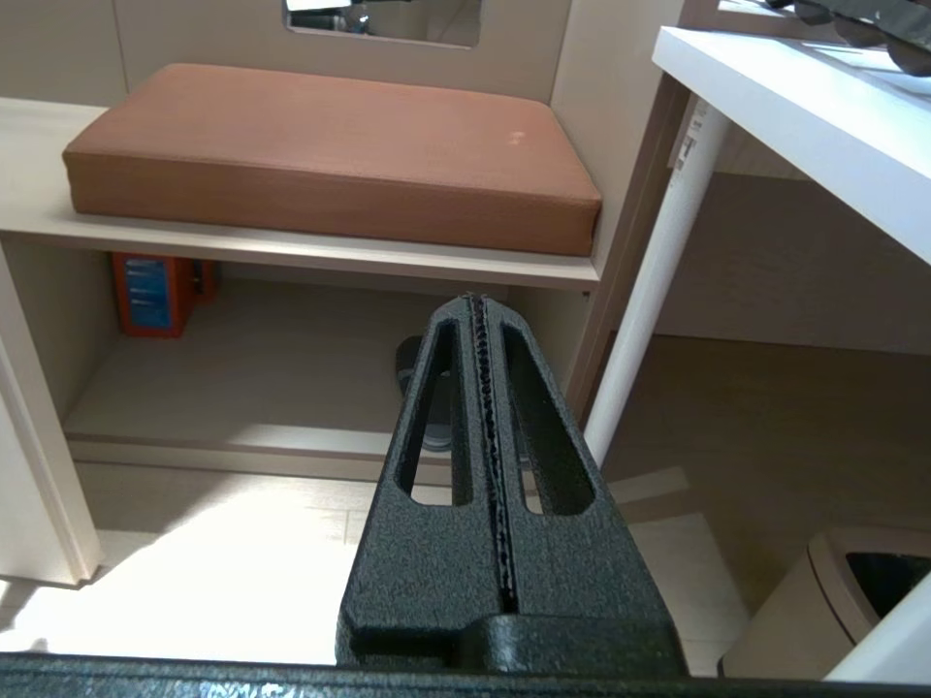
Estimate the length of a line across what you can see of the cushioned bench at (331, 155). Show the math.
Physical span ≈ 66.2 cm
Edge pixels: (80, 133), (589, 178)
Span in the image = √((589 - 80)² + (178 - 133)²) = 511 px
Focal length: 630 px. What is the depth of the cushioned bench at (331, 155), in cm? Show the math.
Distance = focal length · physical span / span in the image = 630 · 66.2 / 511 = 81.6 cm
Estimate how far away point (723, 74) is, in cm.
48.3
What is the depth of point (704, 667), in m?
0.85
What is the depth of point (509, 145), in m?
0.91
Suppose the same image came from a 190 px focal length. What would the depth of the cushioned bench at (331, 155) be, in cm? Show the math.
Distance = focal length · physical span / span in the image = 190 · 66.2 / 511 = 24.6 cm
